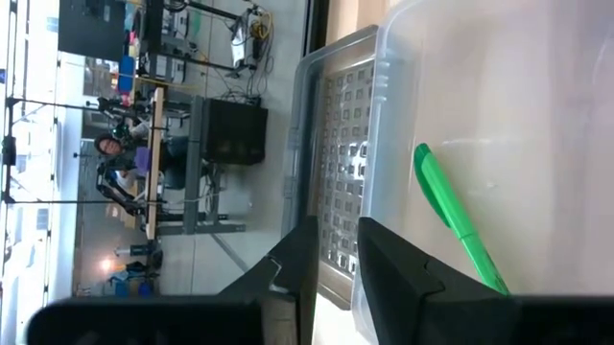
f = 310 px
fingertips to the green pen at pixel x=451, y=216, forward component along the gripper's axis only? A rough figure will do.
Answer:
7 cm more.
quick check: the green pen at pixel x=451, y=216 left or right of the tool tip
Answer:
Pretty sure it's right.
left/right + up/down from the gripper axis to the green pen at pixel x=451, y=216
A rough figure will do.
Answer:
Move the gripper 7 cm right and 3 cm down.
